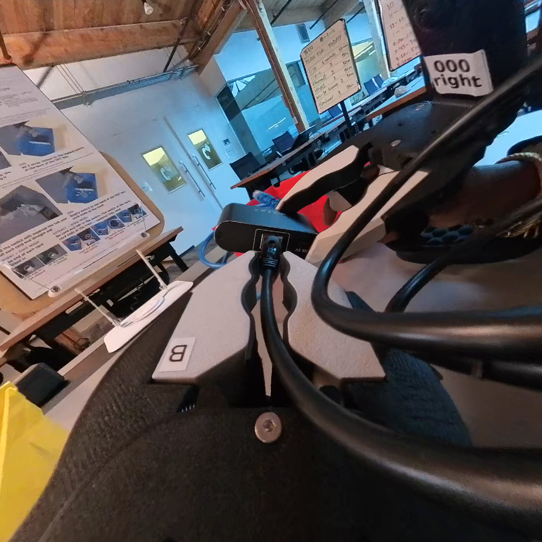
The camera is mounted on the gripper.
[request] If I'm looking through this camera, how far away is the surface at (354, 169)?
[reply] 7.1 inches
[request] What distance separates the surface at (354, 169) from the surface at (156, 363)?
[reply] 7.4 inches
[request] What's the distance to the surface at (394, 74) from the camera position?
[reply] 182.0 inches
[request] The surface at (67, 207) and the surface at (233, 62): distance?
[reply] 239.7 inches
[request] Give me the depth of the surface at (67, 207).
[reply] 18.6 inches
